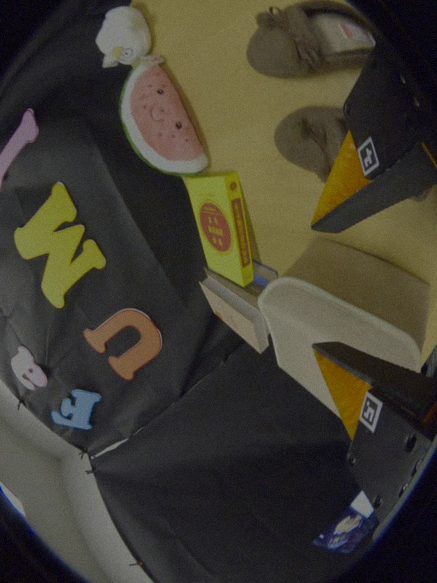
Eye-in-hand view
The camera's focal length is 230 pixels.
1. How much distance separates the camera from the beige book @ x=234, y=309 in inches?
23.6 inches from the camera.
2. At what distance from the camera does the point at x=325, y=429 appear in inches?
Somewhere near 31.1 inches.
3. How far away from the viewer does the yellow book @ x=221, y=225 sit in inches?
The yellow book @ x=221, y=225 sits about 19.5 inches away.
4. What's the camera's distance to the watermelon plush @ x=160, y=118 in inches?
The watermelon plush @ x=160, y=118 sits about 13.8 inches away.
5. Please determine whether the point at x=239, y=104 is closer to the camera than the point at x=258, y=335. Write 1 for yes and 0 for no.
1
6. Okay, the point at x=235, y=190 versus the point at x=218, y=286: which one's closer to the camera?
The nearer one is the point at x=235, y=190.
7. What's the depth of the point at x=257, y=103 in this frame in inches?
It's about 9.7 inches away.
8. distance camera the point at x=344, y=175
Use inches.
The depth is 3.5 inches.
